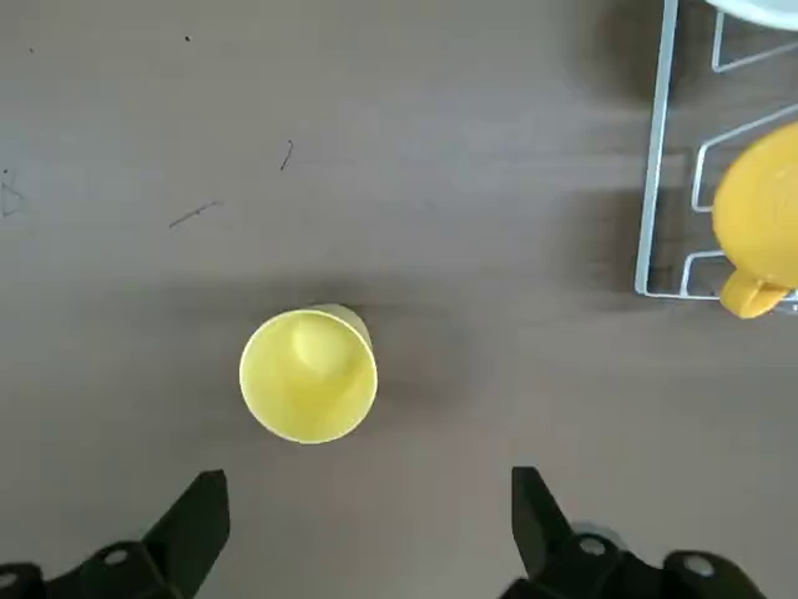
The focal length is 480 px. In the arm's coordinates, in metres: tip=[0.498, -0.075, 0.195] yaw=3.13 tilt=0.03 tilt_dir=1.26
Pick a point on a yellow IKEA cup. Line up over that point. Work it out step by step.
Yellow IKEA cup: pixel (754, 209)
Where the gripper would land: (392, 339)
Offset right in the picture ≈ 0.155 m
Offset up in the picture ≈ 0.086 m
Picture right, in the arm's axes = (cos(yaw), sin(yaw)) = (cos(3.13), sin(3.13)) = (-1.000, 0.012)
Picture up, in the arm's axes = (-sin(yaw), cos(yaw)) = (-0.012, -1.000)
Move = offset right · picture right + offset up · picture up = 0.155 · (-1.000, 0.012) + 0.086 · (-0.012, -1.000) = (-0.156, -0.084) m
Target = tip + move = (0.498, -0.075) + (-0.156, -0.084) = (0.342, -0.159) m
Length of the move = √((-0.156)² + (-0.084)²) = 0.177 m
Lined up already (within 0.02 m)? 0.177 ≥ 0.02, so no
